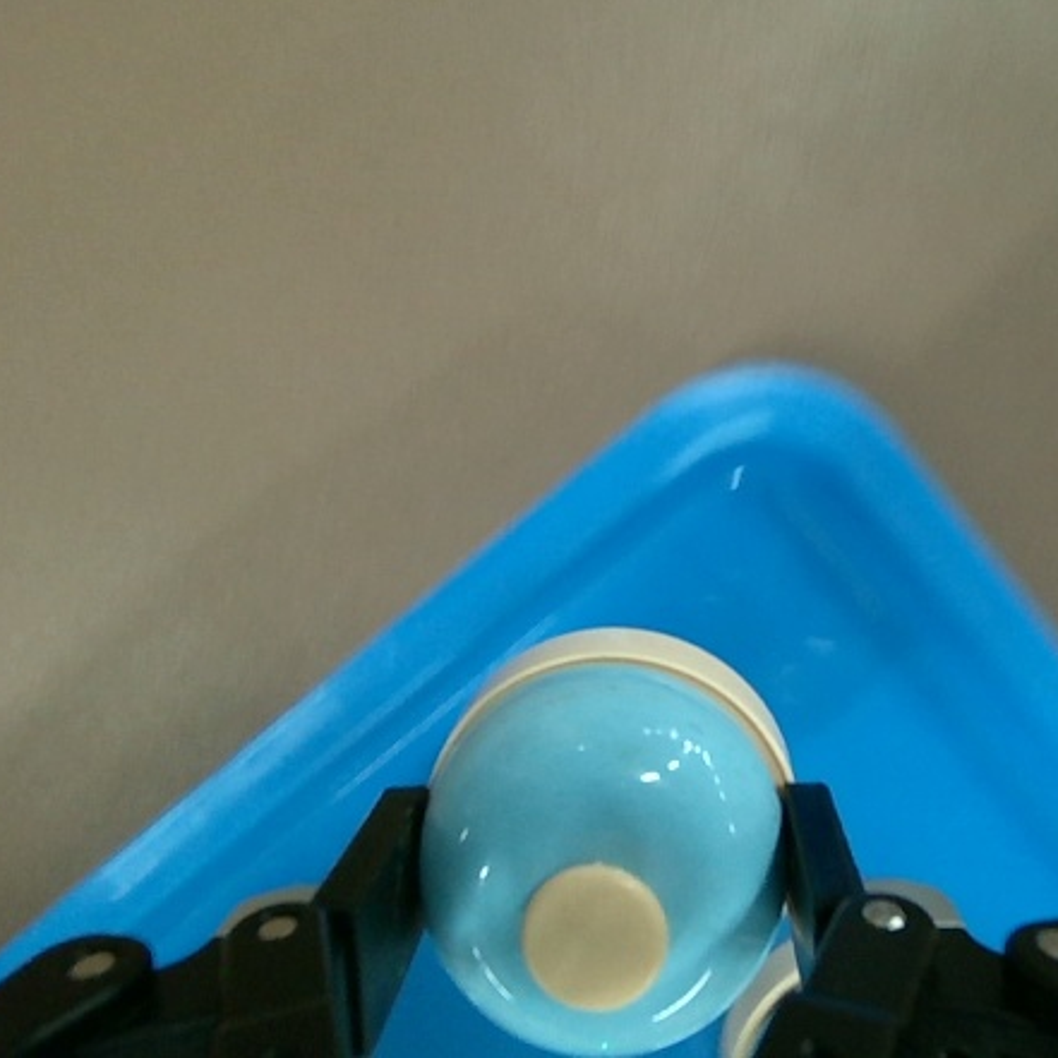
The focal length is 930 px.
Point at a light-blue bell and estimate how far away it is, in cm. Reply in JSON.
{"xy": [610, 800], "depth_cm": 12.7}
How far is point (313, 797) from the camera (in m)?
0.21
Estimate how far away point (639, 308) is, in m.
0.23
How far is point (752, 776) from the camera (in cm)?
13.6
